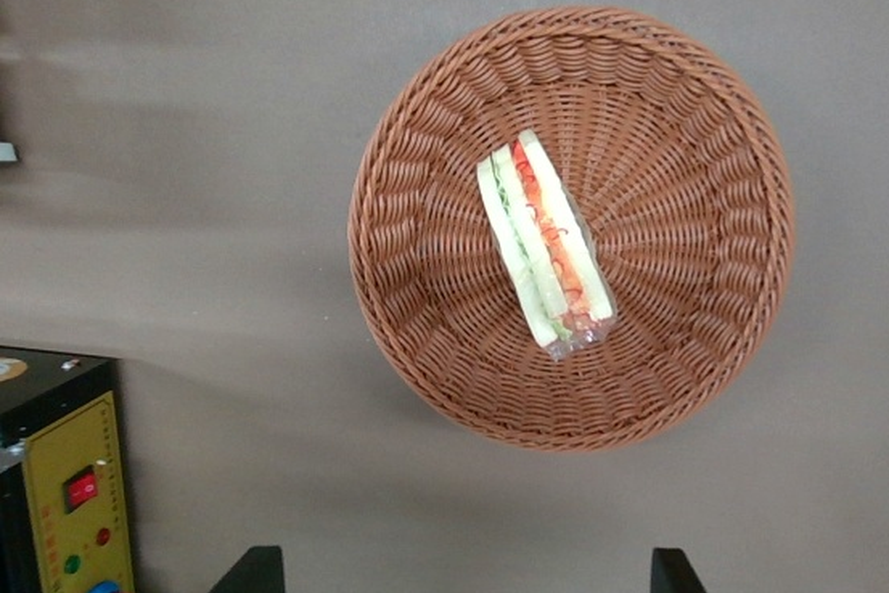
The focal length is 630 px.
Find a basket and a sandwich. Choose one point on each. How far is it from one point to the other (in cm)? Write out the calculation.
Basket: pixel (421, 357), depth ≈ 45.3 cm
Sandwich: pixel (547, 245), depth ≈ 36.9 cm
Offset in the image plane ≈ 11.0 cm
Depth offset = 45.3 - 36.9 = 8.4 cm
Total distance = √(offset in the image plane² + depth offset²) = √(11.0² + 8.4²) = 13.8 cm
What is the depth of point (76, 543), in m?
0.467
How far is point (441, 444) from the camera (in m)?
0.521
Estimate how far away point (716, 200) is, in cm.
44.1
